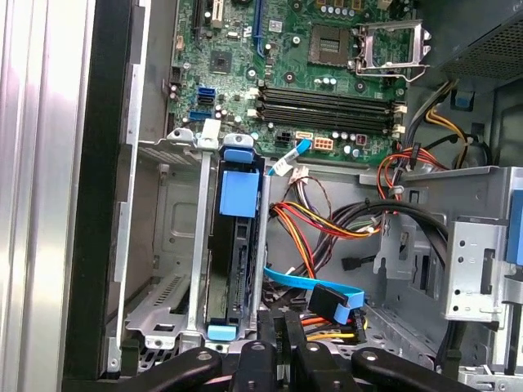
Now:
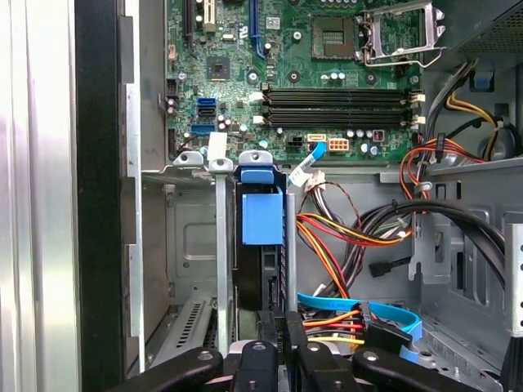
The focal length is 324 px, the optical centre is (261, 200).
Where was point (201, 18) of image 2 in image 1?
[209, 14]
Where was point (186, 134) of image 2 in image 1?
[185, 119]
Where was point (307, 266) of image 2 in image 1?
[283, 252]
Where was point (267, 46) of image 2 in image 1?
[268, 46]
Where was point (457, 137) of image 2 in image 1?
[434, 150]
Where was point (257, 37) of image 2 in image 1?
[258, 38]
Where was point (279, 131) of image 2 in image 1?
[270, 125]
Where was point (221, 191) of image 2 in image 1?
[206, 166]
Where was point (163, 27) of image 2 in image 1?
[174, 19]
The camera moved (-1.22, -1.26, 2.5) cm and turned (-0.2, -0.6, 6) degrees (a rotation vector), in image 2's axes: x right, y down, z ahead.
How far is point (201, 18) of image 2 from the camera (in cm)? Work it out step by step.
In image 1: (209, 14)
Lens distortion: small
Without the rotation = (209, 14) rotated by (0.2, 0.6, -6) degrees = (193, 19)
Disparity in x = 193 - 201 = -8 px, too small to triangulate
Depth by eye ≈ 29.4 cm
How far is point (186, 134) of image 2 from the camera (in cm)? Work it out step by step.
In image 1: (185, 119)
Lens distortion: small
Without the rotation = (185, 119) rotated by (0.2, 0.6, -6) degrees = (180, 126)
Disparity in y = 126 - 134 = -8 px, too small to triangulate
Depth by eye ≈ 29.4 cm
